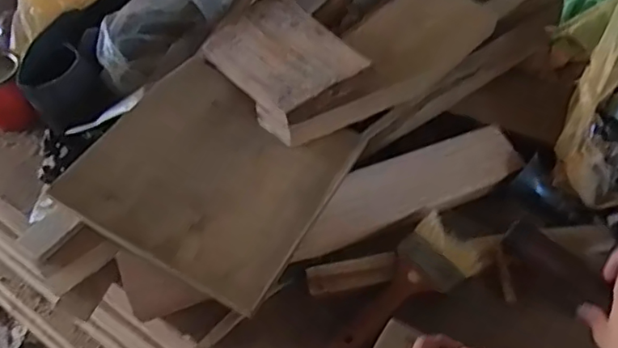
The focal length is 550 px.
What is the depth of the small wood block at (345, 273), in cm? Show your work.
Opposite edges: (307, 282), (393, 265)
Actual size ≈ 9.3 cm
Apparent size = sqrt((393 - 307)^2 + (282 - 265)^2) = 88 px
Distance from the camera = focal length * actual size / apparent size = 550 * 9.3 / 88 = 58.1 cm
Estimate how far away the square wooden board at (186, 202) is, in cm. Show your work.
Opposite edges: (108, 130), (301, 241)
Actual size ≈ 24.4 cm
Apparent size = sqrt((301 - 108)^2 + (241 - 130)^2) = 223 px
Distance from the camera = focal length * actual size / apparent size = 550 * 24.4 / 223 = 60.2 cm
